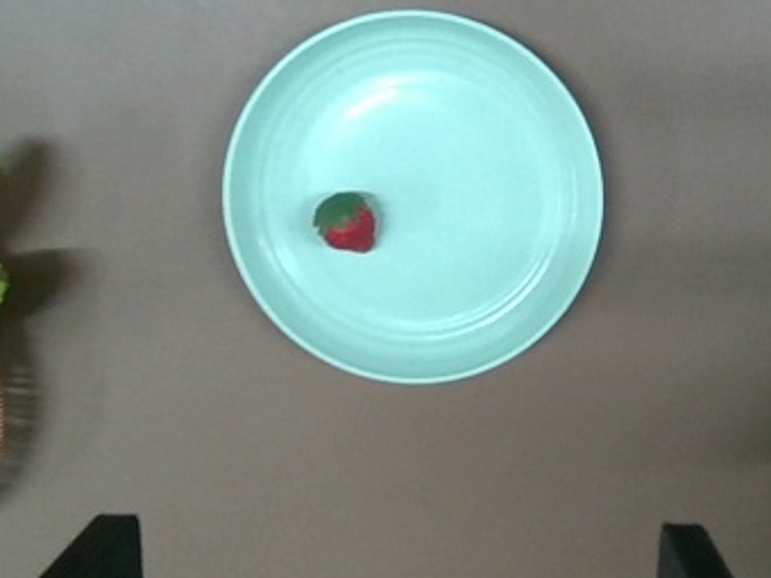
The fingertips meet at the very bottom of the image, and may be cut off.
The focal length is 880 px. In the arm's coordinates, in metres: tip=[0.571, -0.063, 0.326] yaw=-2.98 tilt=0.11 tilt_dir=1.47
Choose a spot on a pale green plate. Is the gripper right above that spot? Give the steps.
Pale green plate: pixel (495, 121)
Spot straight below the gripper: (454, 236)
Error right in the picture ≈ 0.023 m
Error up in the picture ≈ 0.063 m
Picture right, in the arm's axes = (cos(yaw), sin(yaw)) = (cos(-2.98), sin(-2.98)) = (-0.987, -0.161)
Picture up, in the arm's axes = (-sin(yaw), cos(yaw)) = (0.161, -0.987)
Move = error right * picture right + error up * picture up = 0.023 * (-0.987, -0.161) + 0.063 * (0.161, -0.987) = (-0.013, -0.066) m
New position = tip + move = (0.571, -0.063) + (-0.013, -0.066) = (0.558, -0.129) m
Length of the move = sqrt((-0.013)^2 + (-0.066)^2) = 0.067 m
Lined up (within 0.02 m)? 0.067 >= 0.02, so no
